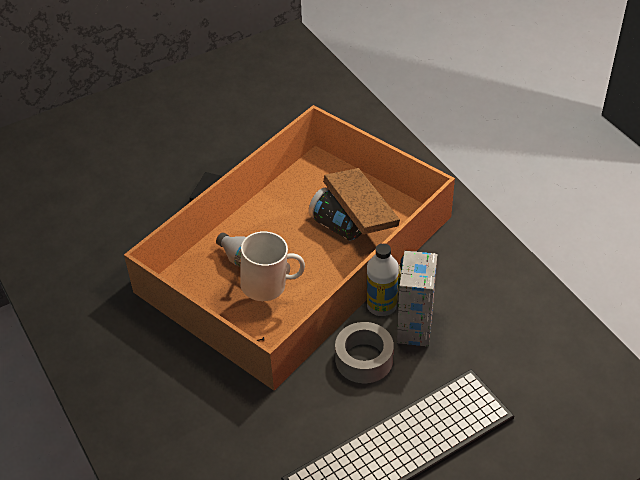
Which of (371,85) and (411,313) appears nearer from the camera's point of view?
(411,313)

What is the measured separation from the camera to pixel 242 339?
1.938 m

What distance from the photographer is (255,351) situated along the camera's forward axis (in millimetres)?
1931

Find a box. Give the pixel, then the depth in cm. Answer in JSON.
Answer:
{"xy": [361, 201], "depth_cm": 218.3}

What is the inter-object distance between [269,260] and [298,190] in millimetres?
311

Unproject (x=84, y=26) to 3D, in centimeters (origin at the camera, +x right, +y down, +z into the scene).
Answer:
(-57.4, -52.0, 248.1)

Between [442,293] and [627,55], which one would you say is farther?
[627,55]

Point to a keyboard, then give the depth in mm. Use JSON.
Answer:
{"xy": [414, 435], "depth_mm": 1886}

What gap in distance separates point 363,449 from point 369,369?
0.162 meters

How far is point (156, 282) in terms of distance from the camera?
2.048 meters

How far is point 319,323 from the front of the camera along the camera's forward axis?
78.82 inches

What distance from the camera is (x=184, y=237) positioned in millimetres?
2203

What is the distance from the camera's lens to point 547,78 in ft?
11.715

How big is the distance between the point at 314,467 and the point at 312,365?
0.785ft

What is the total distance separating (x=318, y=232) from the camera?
2262mm

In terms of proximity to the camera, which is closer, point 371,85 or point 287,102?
point 287,102

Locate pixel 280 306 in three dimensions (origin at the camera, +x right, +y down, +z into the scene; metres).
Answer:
(-0.082, 0.139, 2.122)

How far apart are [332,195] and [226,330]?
432mm

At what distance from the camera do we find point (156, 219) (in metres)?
2.308
